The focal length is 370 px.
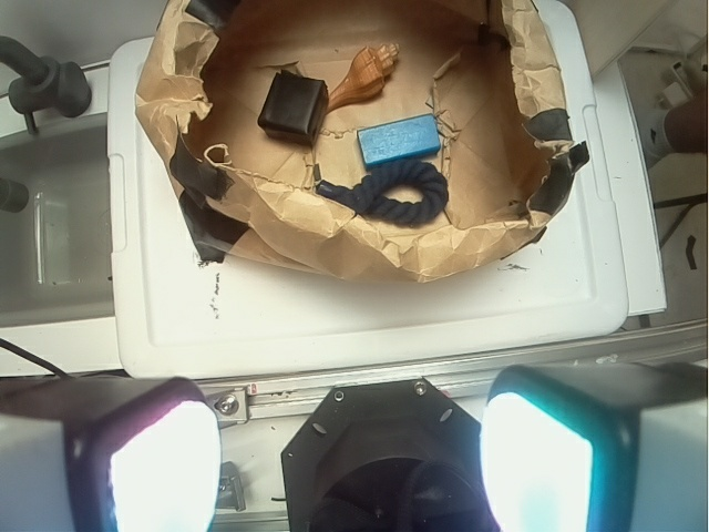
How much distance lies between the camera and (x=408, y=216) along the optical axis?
27.7 cm

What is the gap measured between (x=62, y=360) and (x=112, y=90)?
23.5 centimetres

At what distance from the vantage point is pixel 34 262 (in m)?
0.306

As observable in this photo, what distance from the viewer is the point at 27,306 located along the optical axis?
0.996ft

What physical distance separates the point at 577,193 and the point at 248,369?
295 mm

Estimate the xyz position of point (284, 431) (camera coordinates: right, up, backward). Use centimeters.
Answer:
(-4.1, -12.4, -28.1)

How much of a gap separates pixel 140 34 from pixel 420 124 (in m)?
0.251

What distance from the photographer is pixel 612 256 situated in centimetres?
27.9

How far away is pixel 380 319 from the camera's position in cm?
27.8

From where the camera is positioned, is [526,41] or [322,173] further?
[322,173]

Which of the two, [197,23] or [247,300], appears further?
[247,300]

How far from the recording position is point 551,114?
0.187 m

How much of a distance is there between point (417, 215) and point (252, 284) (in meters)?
0.137

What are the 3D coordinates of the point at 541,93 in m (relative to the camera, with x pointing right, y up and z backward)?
(0.111, 0.097, -0.191)

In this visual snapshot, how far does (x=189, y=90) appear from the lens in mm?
204

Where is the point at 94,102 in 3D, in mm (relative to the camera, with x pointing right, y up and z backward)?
(-216, 150, -308)

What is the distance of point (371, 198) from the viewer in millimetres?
274

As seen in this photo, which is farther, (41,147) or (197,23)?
(41,147)

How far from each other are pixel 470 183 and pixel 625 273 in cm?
14.6

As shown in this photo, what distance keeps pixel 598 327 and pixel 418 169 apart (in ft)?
0.619

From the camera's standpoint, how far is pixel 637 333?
27.9cm
